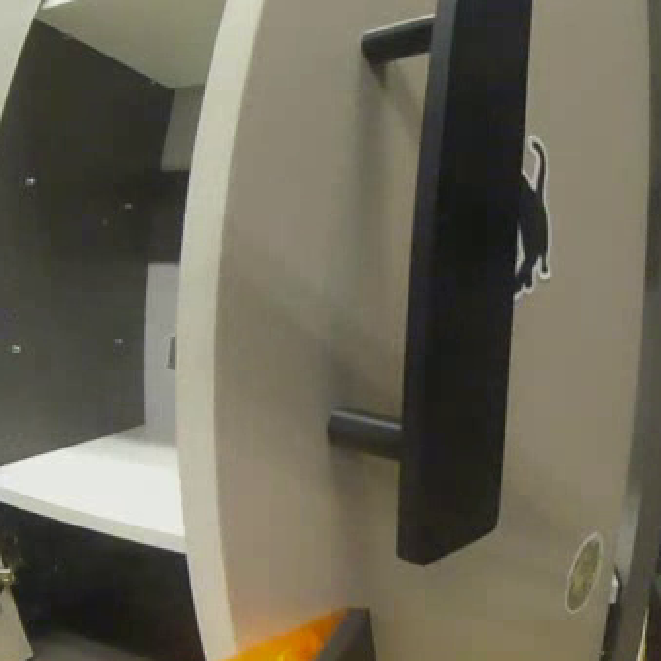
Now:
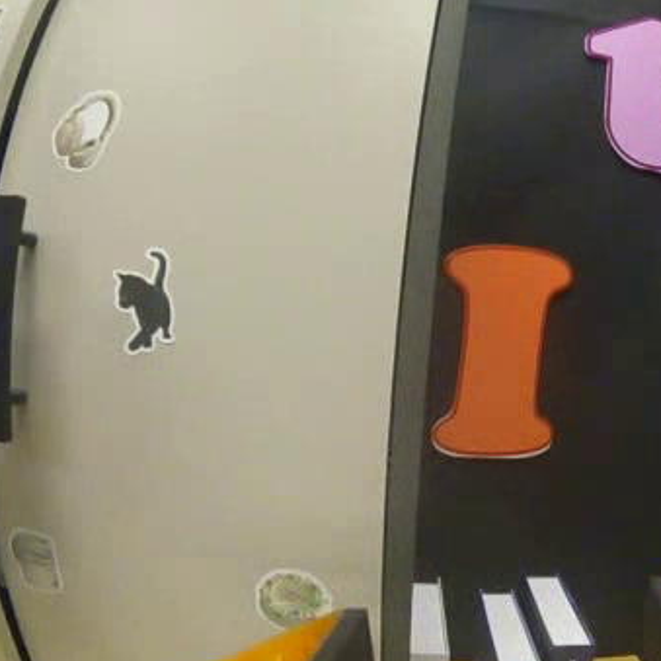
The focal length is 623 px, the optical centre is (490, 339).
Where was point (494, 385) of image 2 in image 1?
hidden
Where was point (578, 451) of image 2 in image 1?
out of view
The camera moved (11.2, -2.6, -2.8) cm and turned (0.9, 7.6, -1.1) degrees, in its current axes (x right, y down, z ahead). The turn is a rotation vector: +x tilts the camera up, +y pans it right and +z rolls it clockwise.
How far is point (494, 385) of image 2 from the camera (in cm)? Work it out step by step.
In image 1: hidden, so can't triangulate
Depth: about 85.1 cm
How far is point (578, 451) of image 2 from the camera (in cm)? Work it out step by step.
In image 1: out of view, so can't triangulate
Depth: about 87.1 cm
